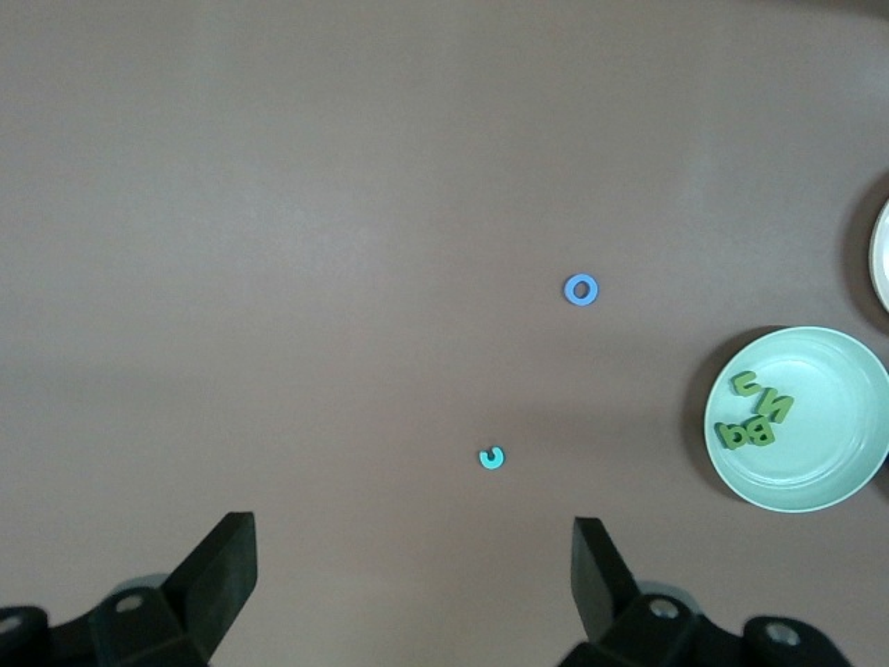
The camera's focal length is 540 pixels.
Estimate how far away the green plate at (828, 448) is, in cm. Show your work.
True span ~ 19.5 cm
Edges: (796, 328), (796, 512)
Apparent span = 512 - 328 = 184 px
Depth = focal length * true span / apparent span = 540 * 19.5 / 184 = 57.2 cm
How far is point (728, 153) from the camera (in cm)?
55.2
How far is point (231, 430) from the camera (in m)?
0.59
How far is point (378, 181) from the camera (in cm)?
55.9
